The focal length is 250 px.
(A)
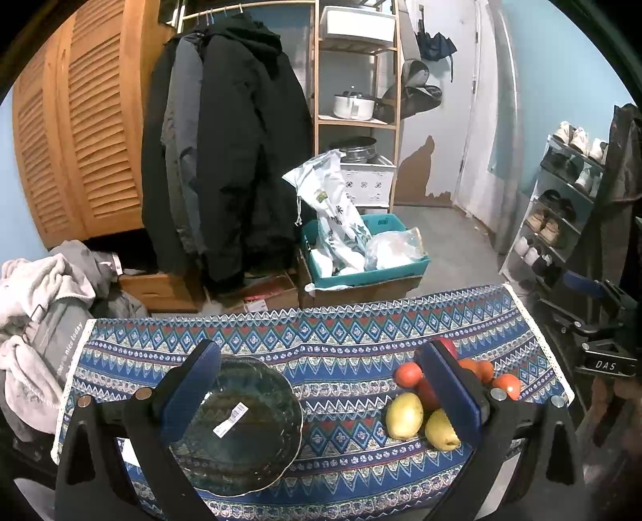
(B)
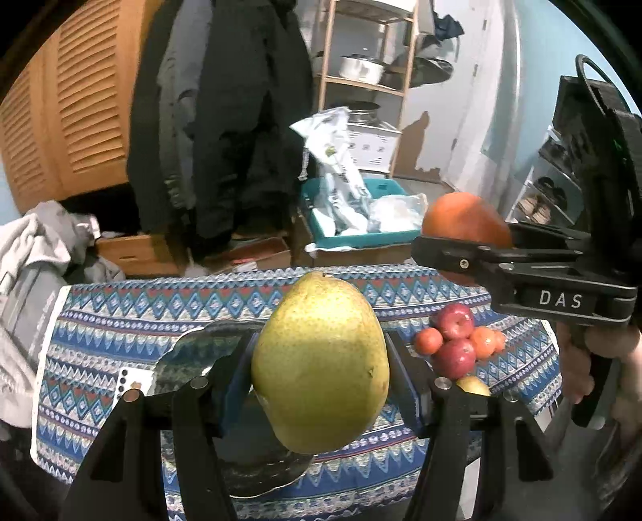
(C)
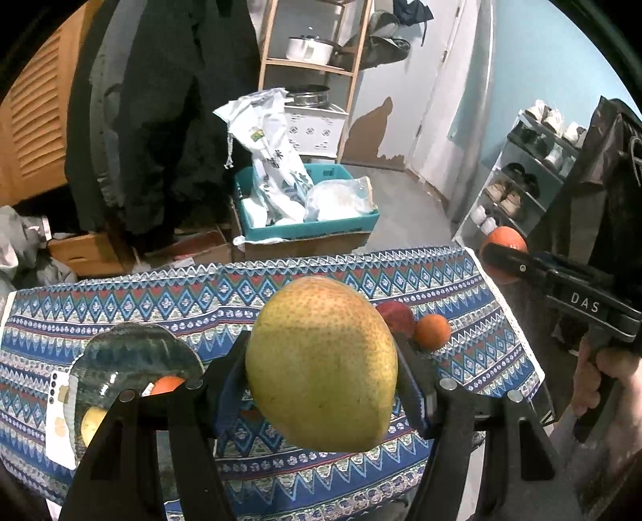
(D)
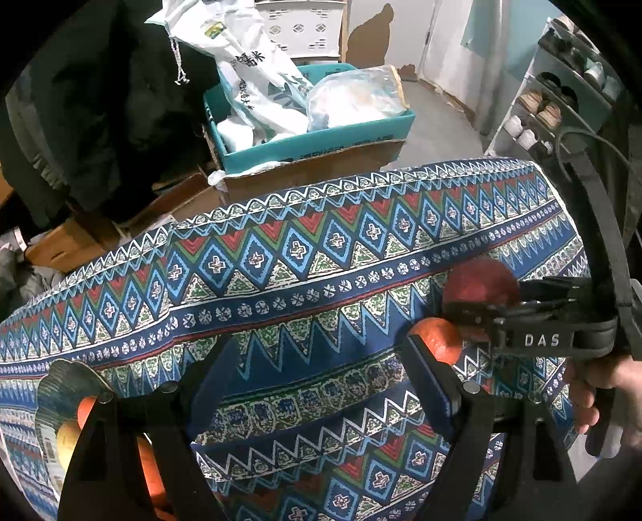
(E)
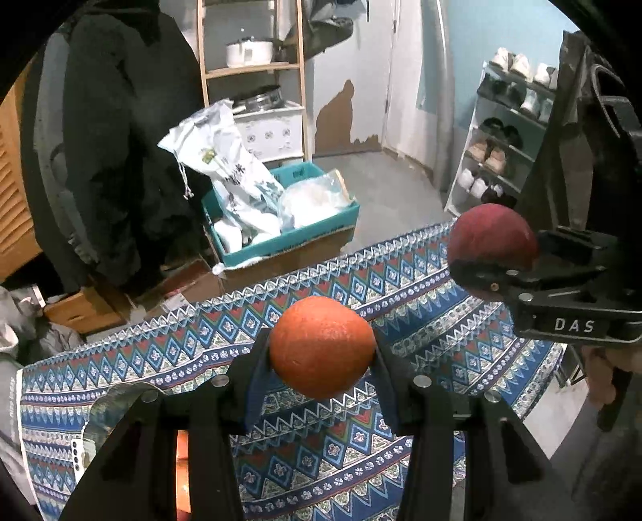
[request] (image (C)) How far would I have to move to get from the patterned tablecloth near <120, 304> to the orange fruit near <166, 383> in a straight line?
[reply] 190 mm
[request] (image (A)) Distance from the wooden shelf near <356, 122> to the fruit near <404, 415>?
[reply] 817 mm
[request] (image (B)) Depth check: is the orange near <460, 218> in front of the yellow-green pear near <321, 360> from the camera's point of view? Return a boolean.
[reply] false
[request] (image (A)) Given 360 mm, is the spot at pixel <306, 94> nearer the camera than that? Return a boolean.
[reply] false
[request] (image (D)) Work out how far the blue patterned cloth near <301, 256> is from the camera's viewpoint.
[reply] 208 mm
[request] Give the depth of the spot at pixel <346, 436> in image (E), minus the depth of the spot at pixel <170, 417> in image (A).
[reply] 192 mm
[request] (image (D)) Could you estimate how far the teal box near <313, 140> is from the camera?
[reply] 326 mm
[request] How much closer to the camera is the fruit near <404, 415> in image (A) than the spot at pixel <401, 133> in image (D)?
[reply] 91 mm
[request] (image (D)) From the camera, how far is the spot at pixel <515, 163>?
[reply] 285 mm
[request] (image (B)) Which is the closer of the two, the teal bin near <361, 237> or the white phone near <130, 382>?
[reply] the white phone
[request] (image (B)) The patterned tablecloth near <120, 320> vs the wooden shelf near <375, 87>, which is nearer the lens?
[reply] the patterned tablecloth
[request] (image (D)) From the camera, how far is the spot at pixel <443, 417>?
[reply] 65 mm
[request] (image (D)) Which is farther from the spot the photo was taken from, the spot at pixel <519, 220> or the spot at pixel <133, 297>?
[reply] the spot at pixel <519, 220>
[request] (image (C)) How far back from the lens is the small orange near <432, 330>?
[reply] 350 mm
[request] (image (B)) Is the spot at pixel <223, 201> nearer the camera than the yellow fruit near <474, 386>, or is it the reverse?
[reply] the yellow fruit near <474, 386>
